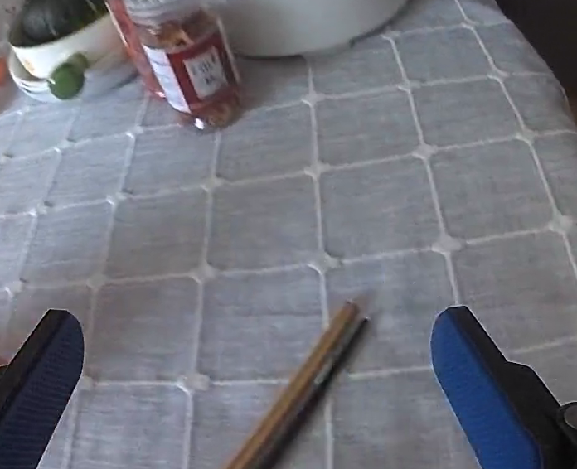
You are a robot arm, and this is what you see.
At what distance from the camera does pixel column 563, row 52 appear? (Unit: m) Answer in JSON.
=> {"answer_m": 0.601}
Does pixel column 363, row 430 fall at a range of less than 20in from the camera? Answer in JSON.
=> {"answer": true}
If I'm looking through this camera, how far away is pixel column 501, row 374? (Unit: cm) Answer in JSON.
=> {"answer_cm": 8.9}
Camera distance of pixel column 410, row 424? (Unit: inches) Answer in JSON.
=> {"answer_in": 9.0}
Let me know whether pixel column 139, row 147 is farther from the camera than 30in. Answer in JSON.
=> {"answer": false}
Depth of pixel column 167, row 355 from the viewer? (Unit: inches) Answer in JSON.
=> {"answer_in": 10.9}
